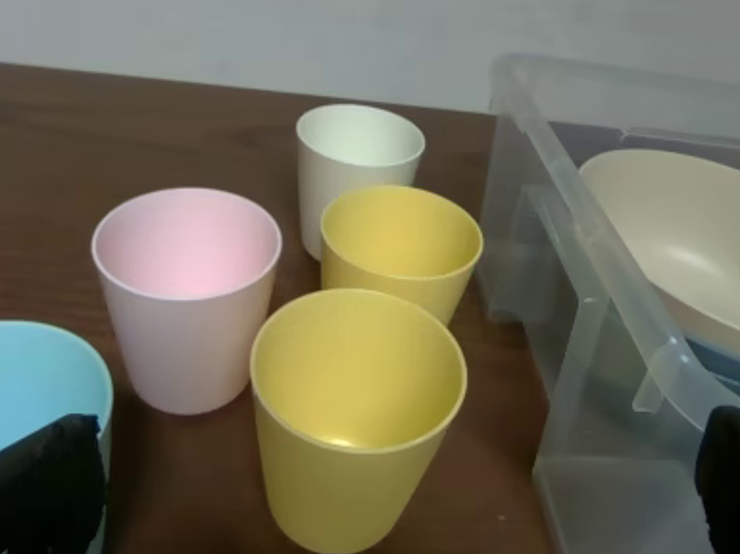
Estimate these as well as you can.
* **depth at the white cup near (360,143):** 398 mm
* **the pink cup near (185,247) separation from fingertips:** 223 mm
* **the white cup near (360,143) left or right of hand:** left
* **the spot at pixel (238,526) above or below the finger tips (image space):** below
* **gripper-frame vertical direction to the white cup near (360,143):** down
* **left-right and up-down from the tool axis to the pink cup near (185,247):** left by 96 mm and down by 68 mm
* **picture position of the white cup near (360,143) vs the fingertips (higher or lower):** higher
